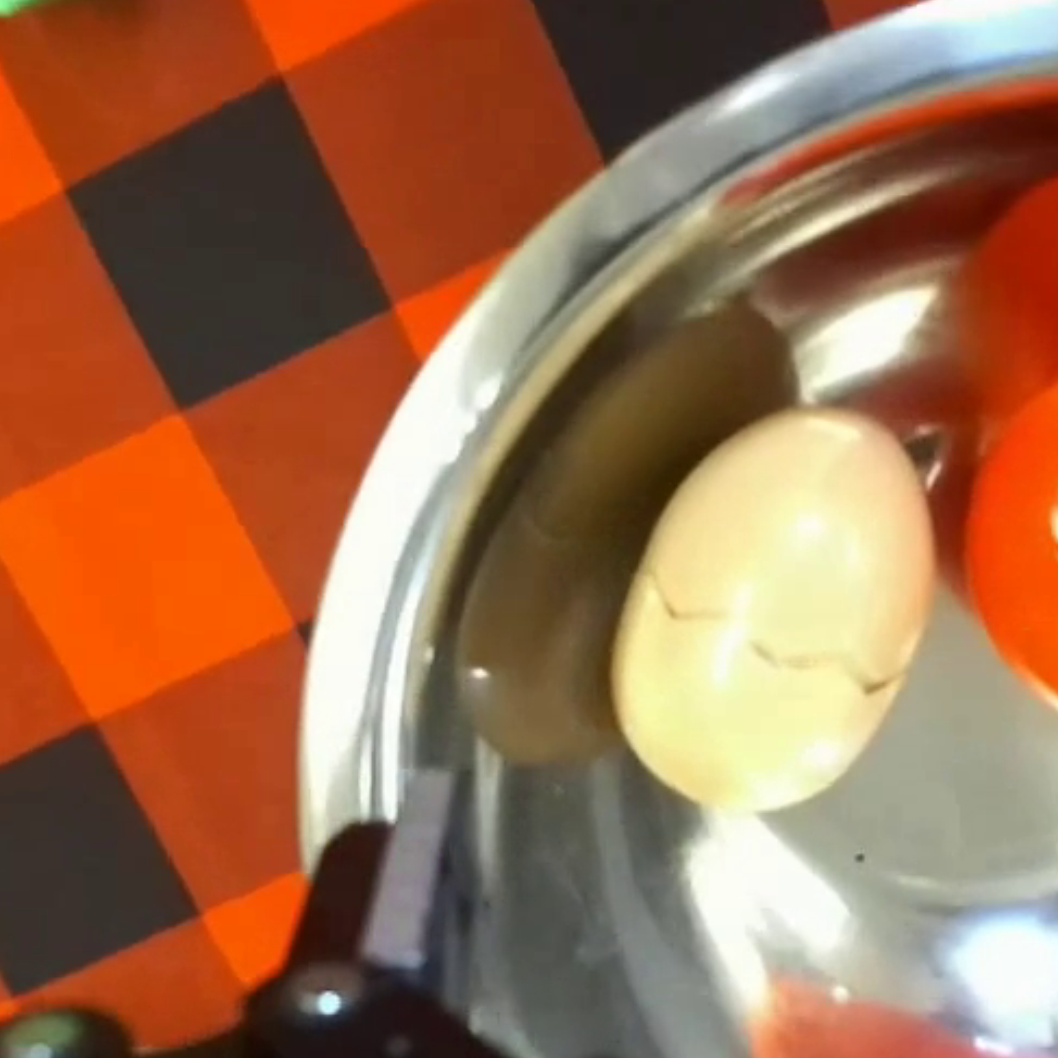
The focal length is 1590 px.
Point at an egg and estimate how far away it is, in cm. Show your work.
Location: (783, 585)
Edges: (699, 803), (854, 414)
Span in pixels = sqrt((854 - 699)^2 + (803 - 414)^2) = 419 px
Real span: about 6.1 cm
Depth = focal length * real span / span in pixels = 1590 * 6.1 / 419 = 23.1 cm
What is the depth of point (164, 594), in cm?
27.4
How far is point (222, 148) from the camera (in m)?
0.254
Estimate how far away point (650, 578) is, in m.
0.235
